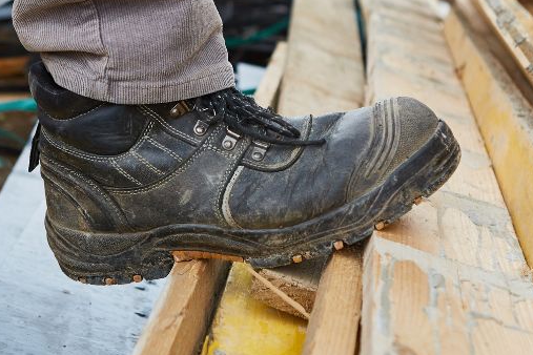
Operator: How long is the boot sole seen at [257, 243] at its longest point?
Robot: Around 11.2 inches, longest side.
